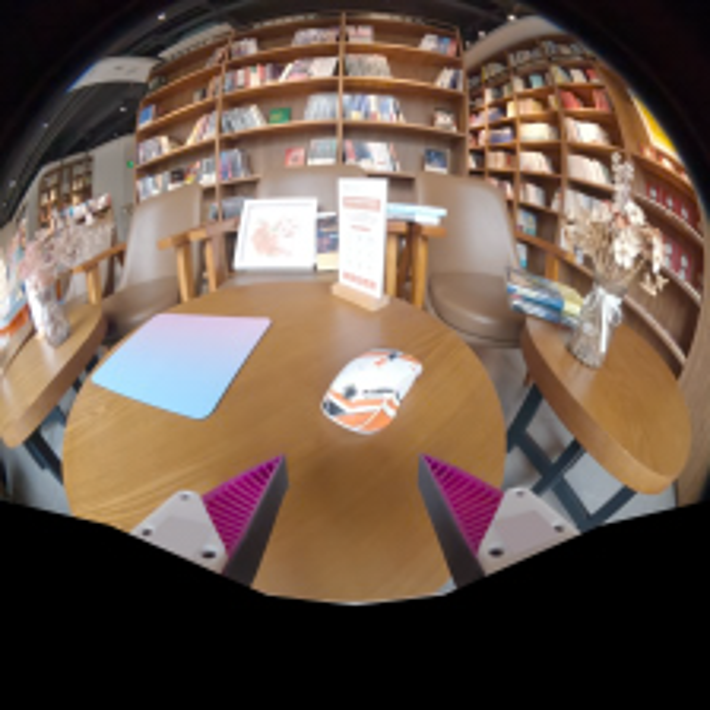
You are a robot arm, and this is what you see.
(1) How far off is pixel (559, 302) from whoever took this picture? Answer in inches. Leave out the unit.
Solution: 17.8
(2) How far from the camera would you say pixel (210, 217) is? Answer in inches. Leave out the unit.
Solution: 68.3
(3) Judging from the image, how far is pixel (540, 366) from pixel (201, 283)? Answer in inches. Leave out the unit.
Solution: 43.8
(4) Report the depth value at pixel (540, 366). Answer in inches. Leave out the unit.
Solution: 14.6
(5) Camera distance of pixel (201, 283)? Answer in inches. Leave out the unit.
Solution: 37.4
